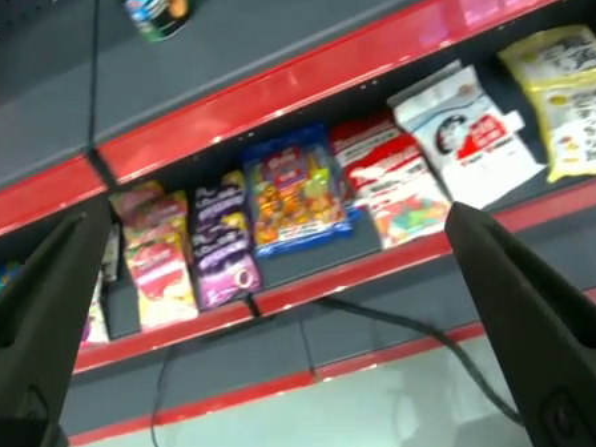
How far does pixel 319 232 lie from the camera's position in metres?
0.717

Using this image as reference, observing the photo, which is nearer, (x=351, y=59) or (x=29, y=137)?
(x=351, y=59)

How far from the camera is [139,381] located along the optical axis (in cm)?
111.7

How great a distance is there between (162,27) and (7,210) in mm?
240

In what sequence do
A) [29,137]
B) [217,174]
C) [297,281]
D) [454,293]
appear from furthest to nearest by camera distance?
[454,293], [217,174], [297,281], [29,137]

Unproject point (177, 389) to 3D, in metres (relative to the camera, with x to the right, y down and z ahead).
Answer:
(-0.307, 0.425, 1.085)

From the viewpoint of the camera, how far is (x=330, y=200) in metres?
0.740

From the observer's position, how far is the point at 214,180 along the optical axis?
33.43 inches

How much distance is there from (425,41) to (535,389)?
32.3cm

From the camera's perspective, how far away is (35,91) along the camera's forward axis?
0.474 metres

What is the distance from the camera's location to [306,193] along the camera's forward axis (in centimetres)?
75.4

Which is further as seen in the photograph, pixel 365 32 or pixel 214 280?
pixel 214 280

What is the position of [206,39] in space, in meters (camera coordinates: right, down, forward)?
(-0.086, -0.173, 0.412)

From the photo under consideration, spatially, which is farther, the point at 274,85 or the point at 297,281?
the point at 297,281

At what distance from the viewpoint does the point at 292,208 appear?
2.456ft

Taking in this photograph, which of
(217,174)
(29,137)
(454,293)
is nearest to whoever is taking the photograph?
(29,137)

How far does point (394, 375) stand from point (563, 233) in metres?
0.494

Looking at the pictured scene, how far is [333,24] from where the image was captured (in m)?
0.362

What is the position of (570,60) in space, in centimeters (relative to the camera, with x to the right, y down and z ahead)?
(43.1, -26.0, 76.4)

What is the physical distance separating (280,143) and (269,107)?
44.6cm

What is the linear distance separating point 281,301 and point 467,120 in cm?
41.1

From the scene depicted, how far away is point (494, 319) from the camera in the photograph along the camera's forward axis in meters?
0.110

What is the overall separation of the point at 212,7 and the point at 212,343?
2.857ft
